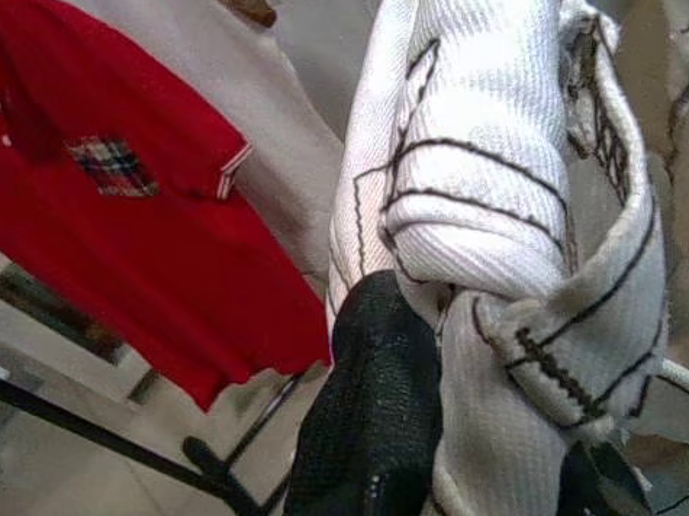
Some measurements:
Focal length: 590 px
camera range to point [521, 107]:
63 mm.
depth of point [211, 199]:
684 mm.
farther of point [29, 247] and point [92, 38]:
Point [29, 247].
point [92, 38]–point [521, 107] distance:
584 mm.
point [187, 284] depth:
813 mm.
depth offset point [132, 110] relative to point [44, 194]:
-99 mm.
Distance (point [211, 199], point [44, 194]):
193 mm.
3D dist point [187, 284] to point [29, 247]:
196 mm.
